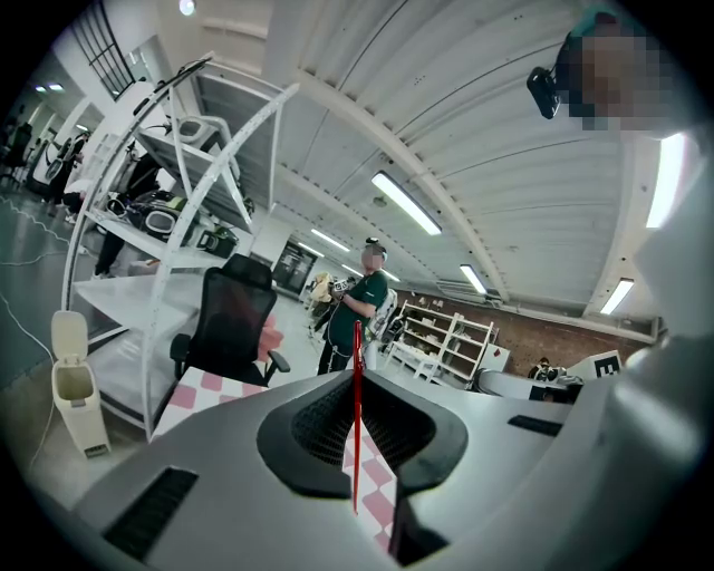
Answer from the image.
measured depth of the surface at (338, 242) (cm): 499
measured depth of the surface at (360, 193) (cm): 280
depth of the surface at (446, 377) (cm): 392
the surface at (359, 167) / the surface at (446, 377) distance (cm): 514
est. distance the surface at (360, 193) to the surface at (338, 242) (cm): 230
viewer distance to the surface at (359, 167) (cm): 218
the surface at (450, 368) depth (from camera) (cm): 378
